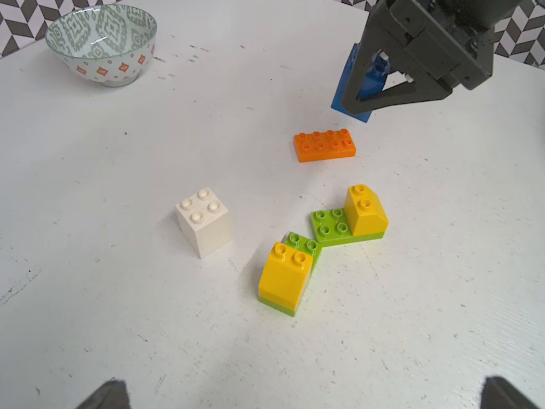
Please tell me the depth of the yellow brick at (285, 277) as seen from the camera.
Answer: 10.4 inches, roughly.
How close are the fingertips to the orange brick at (325, 144), distance-wise?
Answer: Around 12.0 inches, I'd say.
Is the green brick at (303, 242) within a radius of 15 inches around the gripper fingertips? Yes or no?
Answer: Yes
